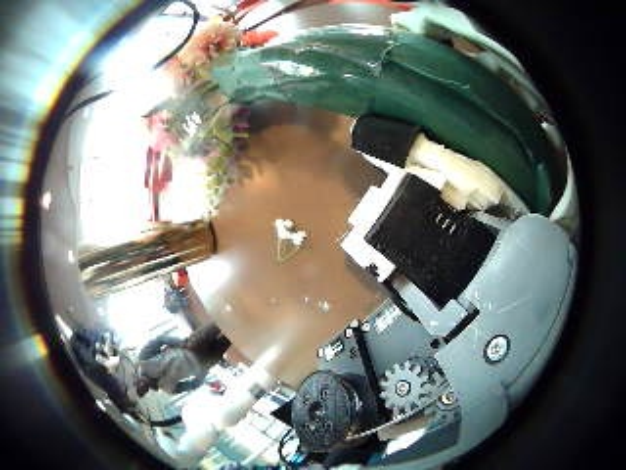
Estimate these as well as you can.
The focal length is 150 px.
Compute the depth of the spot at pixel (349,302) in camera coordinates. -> Looking through the camera, the spot at pixel (349,302) is about 0.154 m away.
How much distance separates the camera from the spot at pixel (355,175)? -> The spot at pixel (355,175) has a depth from the camera of 0.127 m.
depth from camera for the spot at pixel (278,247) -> The depth of the spot at pixel (278,247) is 0.183 m.
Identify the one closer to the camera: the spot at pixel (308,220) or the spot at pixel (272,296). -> In the comparison between the spot at pixel (308,220) and the spot at pixel (272,296), the closer to the camera is the spot at pixel (308,220).
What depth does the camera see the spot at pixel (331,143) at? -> The depth at the spot at pixel (331,143) is 0.131 m.
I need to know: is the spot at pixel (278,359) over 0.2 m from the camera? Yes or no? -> yes
